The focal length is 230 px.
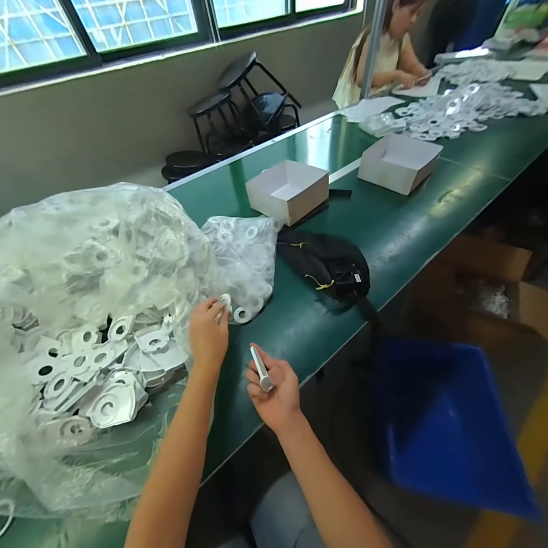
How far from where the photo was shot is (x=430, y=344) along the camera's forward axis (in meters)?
1.223

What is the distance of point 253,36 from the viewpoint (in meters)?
1.751

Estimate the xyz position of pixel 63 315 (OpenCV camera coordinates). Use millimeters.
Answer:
(-518, 103, 565)

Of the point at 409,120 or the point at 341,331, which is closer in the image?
the point at 341,331

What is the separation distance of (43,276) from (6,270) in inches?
2.70

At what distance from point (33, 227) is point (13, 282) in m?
0.180

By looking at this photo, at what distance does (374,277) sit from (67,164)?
2.068 metres

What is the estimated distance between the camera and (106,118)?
1575 millimetres

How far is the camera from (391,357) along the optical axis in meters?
1.505

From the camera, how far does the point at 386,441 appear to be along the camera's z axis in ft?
2.963

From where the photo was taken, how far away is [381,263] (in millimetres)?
650

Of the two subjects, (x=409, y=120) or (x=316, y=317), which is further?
(x=409, y=120)

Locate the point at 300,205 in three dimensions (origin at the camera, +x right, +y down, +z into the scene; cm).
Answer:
(8.4, -21.9, 72.9)

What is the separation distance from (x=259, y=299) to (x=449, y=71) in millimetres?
2155

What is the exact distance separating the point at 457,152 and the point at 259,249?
1106 millimetres

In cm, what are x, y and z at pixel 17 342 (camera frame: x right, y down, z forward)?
(-63.0, 16.9, 56.6)

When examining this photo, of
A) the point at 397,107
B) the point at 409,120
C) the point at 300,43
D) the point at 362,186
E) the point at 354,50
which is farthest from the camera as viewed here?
the point at 300,43

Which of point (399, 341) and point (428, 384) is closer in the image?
point (428, 384)

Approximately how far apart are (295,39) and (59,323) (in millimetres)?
2454

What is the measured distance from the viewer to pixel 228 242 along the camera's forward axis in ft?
2.174

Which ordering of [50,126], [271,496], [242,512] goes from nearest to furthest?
1. [271,496]
2. [242,512]
3. [50,126]

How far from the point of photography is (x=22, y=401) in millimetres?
399

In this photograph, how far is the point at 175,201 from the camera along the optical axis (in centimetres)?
71.6
